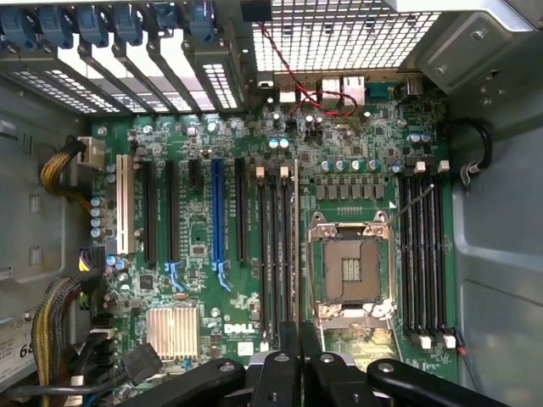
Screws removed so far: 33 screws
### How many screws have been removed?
33 screws

### How far are the socket at <349, 275> and the spot at pixel <362, 134> from each other?
Just about 126mm.

### Would you say the spot at pixel <126, 232> or the spot at pixel <531, 214> is farther from the camera?
The spot at pixel <126, 232>.

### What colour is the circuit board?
Green

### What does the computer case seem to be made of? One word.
Metal

### camera to the socket at <349, 275> distance pls
The socket at <349, 275> sits about 294mm away.

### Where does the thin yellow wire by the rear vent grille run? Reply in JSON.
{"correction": "The thin wire by the vent grille is red, not yellow", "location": "from the grille down towards the rear ports at the top of the board"}

